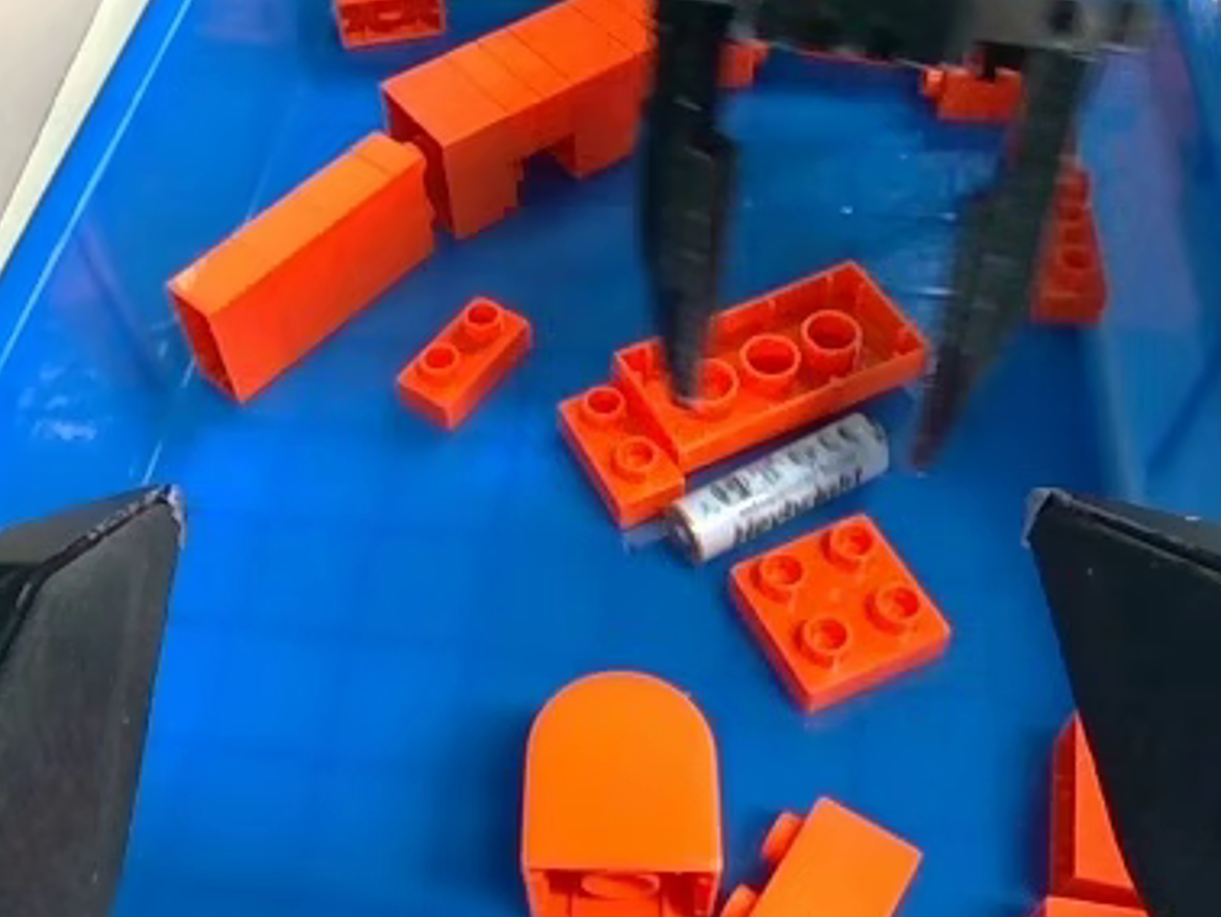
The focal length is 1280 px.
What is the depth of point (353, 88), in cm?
34.7
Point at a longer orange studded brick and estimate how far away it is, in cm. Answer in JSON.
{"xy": [757, 379], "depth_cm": 24.8}
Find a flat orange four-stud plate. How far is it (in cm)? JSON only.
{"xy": [841, 611], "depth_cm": 22.3}
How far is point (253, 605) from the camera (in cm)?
24.7
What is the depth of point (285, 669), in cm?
23.8
